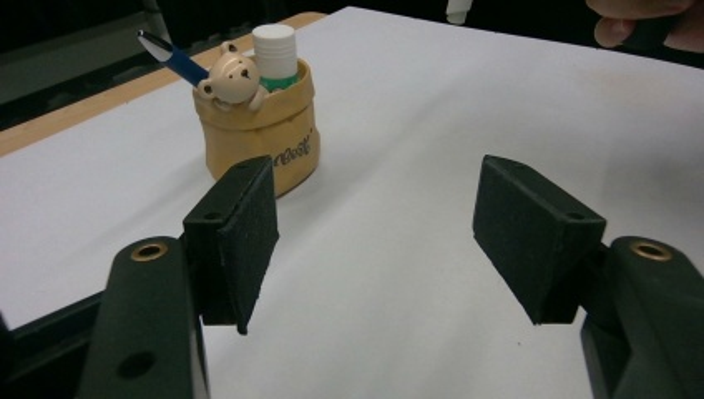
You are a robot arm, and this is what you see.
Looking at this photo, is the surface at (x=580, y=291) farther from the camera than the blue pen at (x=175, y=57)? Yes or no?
no

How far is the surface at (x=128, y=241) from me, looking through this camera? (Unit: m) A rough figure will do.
0.24 m

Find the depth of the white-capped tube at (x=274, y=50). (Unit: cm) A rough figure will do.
21 cm

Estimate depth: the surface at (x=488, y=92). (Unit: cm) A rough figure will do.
37 cm

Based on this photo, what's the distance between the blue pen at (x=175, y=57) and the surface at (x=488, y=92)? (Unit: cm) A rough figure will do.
30 cm

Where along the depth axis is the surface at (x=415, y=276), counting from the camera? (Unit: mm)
211 mm

